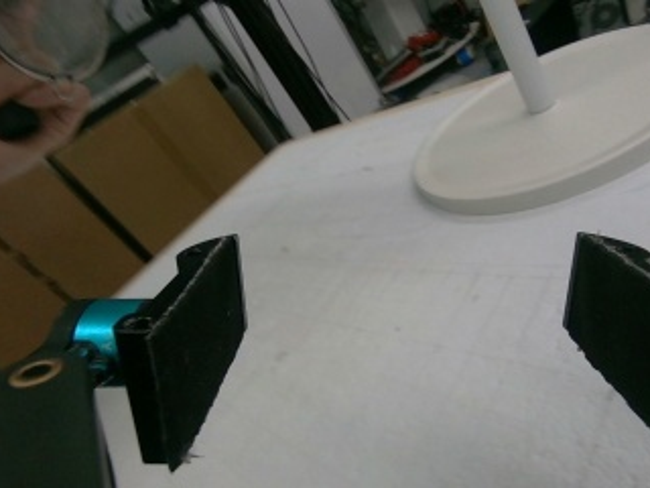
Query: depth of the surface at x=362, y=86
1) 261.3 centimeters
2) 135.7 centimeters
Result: 1)
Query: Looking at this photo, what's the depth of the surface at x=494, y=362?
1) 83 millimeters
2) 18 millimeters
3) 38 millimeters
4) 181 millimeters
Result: 4)
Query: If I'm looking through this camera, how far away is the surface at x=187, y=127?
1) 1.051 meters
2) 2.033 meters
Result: 2)
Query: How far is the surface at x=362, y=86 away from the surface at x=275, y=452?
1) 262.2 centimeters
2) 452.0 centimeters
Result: 1)
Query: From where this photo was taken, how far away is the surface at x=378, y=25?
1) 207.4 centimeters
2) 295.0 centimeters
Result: 2)
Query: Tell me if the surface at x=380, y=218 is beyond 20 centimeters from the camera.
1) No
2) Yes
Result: 2)
